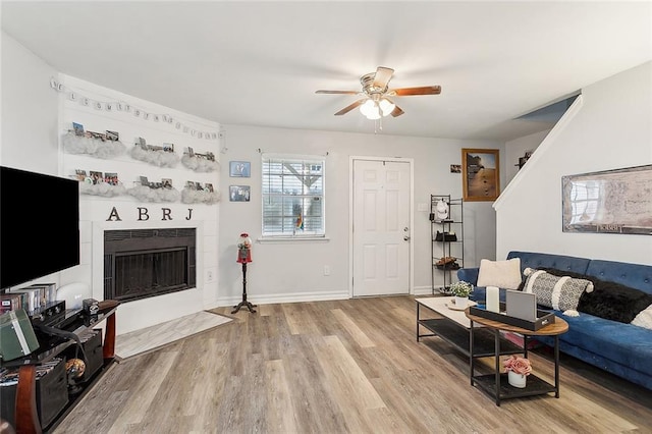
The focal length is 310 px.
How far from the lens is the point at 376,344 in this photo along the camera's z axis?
310cm

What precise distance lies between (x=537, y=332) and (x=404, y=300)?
9.07ft

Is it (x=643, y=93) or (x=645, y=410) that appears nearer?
(x=645, y=410)

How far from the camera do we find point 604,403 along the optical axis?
6.92 feet

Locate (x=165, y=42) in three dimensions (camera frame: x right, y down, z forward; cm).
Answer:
(-120, -130, 233)

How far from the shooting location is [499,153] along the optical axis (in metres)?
5.44

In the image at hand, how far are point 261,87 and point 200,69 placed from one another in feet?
1.93

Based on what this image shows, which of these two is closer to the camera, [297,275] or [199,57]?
[199,57]

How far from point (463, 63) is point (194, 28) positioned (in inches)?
84.0

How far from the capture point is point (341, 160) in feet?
15.9

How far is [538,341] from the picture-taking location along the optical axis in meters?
2.97

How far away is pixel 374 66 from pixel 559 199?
8.57 feet

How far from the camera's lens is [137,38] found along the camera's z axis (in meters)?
2.29

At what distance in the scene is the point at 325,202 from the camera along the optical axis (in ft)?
15.7

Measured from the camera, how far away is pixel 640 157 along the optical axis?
2.78 m

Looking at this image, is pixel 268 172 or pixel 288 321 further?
pixel 268 172

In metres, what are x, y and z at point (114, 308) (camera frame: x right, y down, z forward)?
(-1.78, 0.77, 2.64)

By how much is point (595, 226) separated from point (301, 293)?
3.60 metres

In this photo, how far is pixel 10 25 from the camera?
2148mm

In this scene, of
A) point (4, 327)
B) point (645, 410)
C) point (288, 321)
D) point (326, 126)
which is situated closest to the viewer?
point (4, 327)

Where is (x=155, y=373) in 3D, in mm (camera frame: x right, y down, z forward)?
(-1388, 1272, 2547)

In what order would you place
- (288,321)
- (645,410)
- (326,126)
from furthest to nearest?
(326,126) → (288,321) → (645,410)

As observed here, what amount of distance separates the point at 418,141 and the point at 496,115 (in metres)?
1.30
